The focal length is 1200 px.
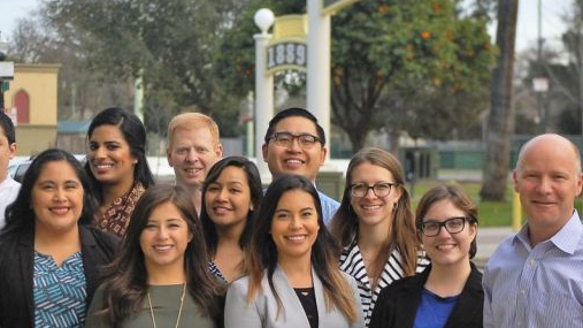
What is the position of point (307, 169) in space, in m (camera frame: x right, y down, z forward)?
(0.08, 0.03, 5.69)

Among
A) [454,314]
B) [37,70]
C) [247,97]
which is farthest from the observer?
[247,97]

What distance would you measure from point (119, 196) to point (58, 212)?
1.00 meters

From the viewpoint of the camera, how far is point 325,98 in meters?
20.5

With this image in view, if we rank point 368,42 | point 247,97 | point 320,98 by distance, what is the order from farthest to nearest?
point 247,97 > point 368,42 > point 320,98

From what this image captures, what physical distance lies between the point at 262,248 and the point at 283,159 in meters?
0.98

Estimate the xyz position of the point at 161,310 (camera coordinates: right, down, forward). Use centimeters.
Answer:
(-49, 55, 456)

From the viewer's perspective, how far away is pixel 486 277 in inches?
166

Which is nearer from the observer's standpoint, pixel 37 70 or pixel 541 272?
pixel 541 272

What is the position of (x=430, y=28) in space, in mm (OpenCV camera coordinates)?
(2835, -2765, 24557)

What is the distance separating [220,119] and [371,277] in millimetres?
29673

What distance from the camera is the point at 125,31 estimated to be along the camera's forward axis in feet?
92.9

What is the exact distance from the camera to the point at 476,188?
39359 mm

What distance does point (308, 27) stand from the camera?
2058 cm

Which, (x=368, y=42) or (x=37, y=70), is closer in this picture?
(x=37, y=70)

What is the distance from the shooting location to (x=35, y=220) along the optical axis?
15.8 ft

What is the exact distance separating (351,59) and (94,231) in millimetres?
20673

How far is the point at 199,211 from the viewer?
5.63 metres

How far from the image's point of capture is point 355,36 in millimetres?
24516

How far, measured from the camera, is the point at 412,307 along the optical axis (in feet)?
15.2

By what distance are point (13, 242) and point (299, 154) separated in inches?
59.4

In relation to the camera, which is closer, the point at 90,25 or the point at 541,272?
the point at 541,272

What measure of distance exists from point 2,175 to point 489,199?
24390 millimetres
